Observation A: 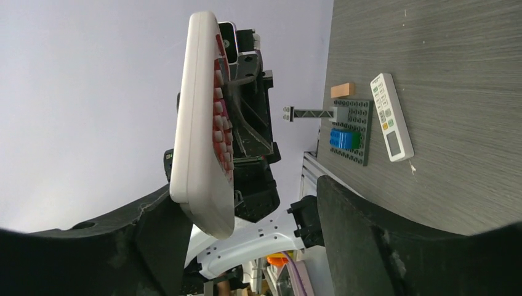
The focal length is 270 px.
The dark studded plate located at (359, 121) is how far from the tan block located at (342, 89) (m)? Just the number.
0.09
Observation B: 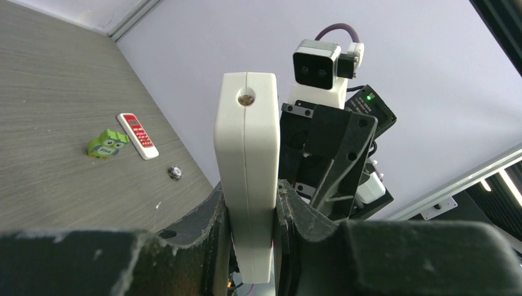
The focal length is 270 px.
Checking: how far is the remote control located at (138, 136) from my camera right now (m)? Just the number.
0.67
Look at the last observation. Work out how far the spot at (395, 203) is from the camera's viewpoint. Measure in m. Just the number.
0.82
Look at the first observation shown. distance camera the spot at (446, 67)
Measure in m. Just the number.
0.35
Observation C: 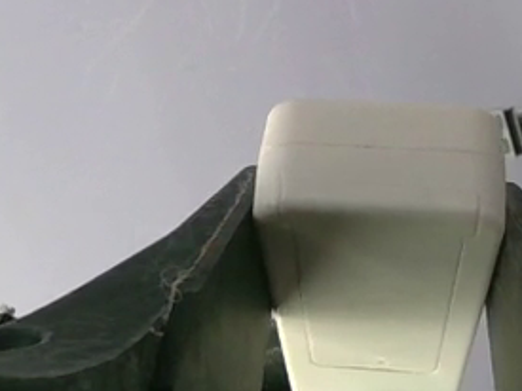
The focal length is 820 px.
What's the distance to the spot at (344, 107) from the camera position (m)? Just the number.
0.12
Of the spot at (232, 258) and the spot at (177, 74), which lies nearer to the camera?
spot at (232, 258)
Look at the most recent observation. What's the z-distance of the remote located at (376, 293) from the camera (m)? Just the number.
0.13
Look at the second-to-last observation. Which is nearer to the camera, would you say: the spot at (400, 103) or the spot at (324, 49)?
spot at (324, 49)
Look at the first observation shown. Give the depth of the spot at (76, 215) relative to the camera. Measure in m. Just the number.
0.70
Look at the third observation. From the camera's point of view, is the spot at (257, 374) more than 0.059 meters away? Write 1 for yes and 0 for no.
1
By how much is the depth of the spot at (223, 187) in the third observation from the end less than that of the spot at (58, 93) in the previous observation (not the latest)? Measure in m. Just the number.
0.42
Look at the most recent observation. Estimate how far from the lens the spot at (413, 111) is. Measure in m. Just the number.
0.12
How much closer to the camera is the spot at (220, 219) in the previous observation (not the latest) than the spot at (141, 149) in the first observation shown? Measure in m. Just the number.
0.60
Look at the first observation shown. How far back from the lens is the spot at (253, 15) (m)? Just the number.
0.64
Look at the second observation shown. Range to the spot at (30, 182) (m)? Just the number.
0.40
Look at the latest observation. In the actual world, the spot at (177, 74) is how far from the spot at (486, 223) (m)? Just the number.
0.59
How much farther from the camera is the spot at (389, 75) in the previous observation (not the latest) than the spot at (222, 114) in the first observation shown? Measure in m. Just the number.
0.64
